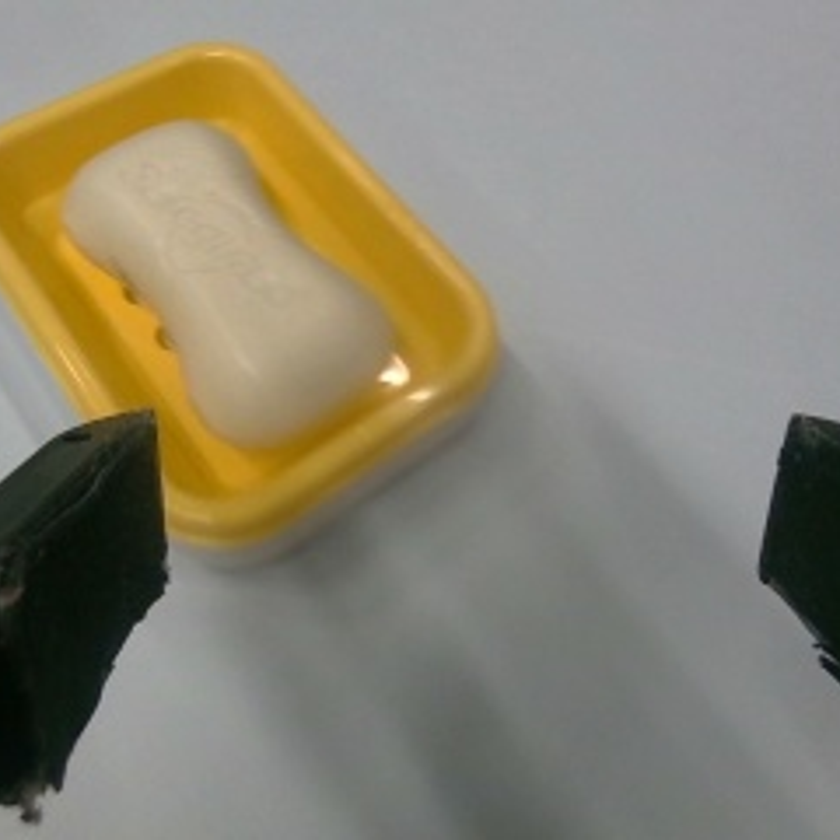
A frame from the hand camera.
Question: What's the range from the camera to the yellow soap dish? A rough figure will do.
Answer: 190mm

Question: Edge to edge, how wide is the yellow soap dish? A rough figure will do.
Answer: 93mm

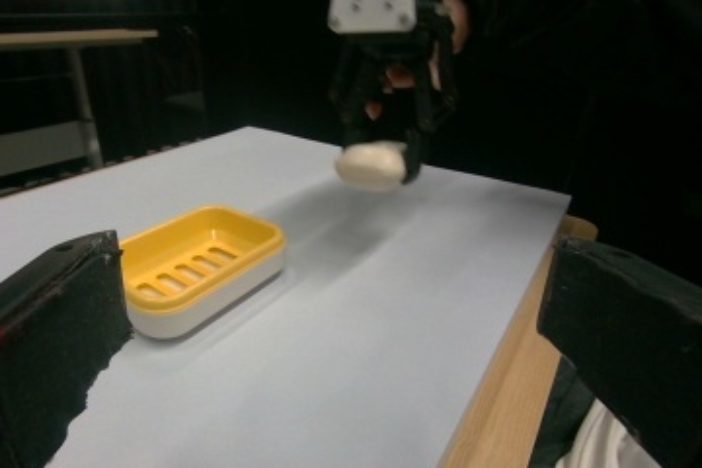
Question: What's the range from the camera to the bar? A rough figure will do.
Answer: 298mm

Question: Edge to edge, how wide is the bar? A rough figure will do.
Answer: 34mm

